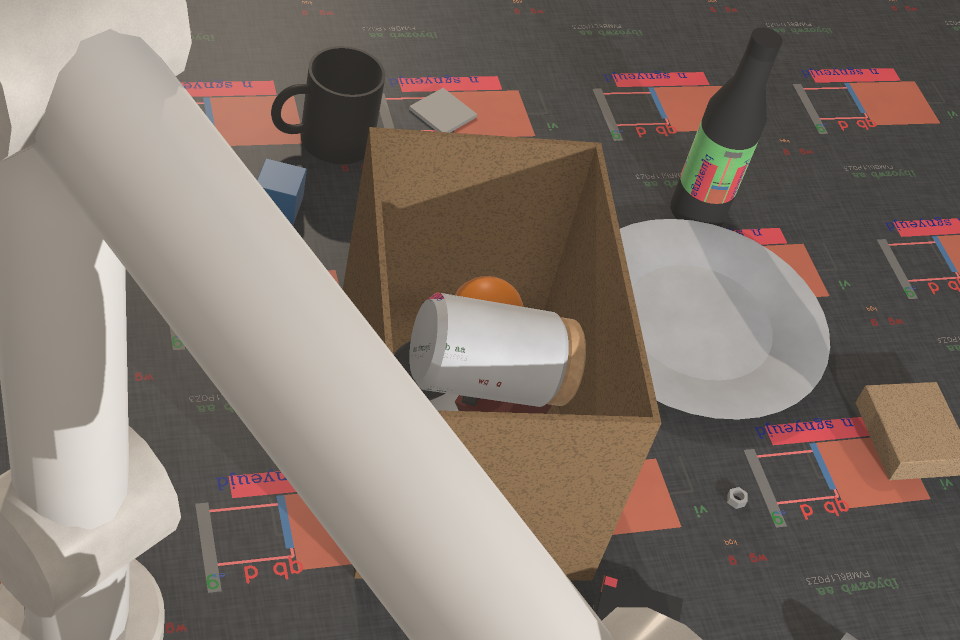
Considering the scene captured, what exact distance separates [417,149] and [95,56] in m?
0.598

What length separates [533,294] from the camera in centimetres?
144.6

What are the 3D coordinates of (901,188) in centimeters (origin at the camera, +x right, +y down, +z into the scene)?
(46.6, -14.5, 169.0)

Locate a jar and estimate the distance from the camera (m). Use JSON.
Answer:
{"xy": [496, 351], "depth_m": 1.154}

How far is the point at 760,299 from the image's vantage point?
1.529 meters

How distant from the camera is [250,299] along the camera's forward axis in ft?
2.258

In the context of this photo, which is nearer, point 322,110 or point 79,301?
point 79,301

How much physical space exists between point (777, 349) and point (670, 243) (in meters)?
0.157

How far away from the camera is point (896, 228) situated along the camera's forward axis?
5.394 feet

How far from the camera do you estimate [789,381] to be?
4.766ft

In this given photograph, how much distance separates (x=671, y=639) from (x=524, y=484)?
1.555 ft

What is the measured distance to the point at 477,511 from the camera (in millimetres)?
684

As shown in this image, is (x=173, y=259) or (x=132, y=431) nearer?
(x=173, y=259)

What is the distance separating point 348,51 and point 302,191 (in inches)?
6.18

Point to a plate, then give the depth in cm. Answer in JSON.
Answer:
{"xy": [723, 320], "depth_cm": 150.1}

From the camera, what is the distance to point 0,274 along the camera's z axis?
0.829 metres

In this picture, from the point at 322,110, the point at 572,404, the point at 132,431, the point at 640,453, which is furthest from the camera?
the point at 322,110

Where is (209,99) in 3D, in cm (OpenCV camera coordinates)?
(-28.1, -22.9, 158.4)

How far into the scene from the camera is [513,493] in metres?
1.169
